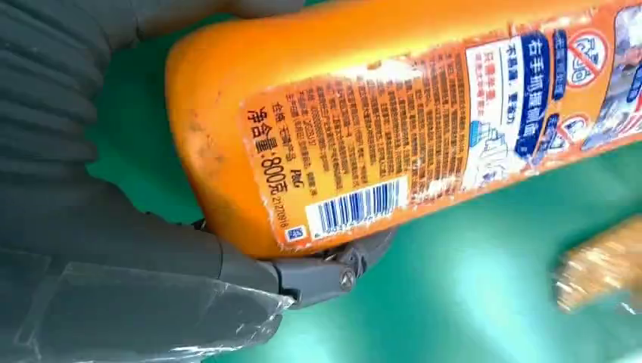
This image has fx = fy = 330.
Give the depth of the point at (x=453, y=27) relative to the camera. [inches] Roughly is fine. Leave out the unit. 4
